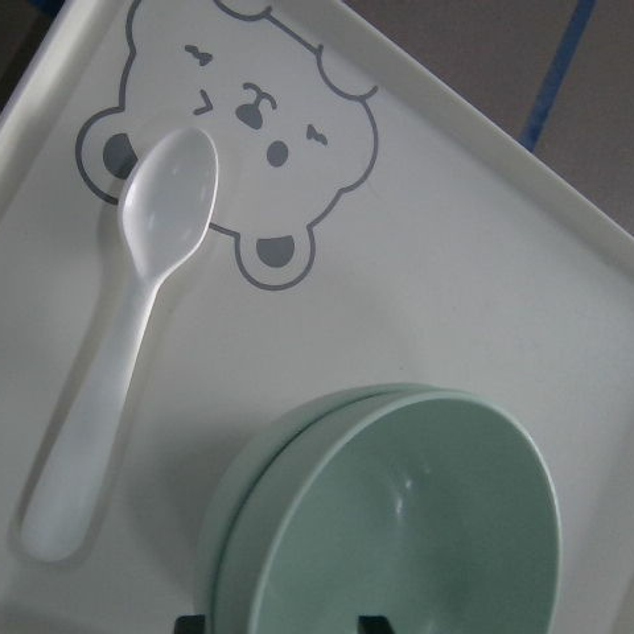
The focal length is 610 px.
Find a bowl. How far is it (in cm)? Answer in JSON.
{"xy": [399, 502], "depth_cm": 22.7}
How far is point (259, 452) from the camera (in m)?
0.194
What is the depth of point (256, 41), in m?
0.238
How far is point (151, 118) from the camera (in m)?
0.224
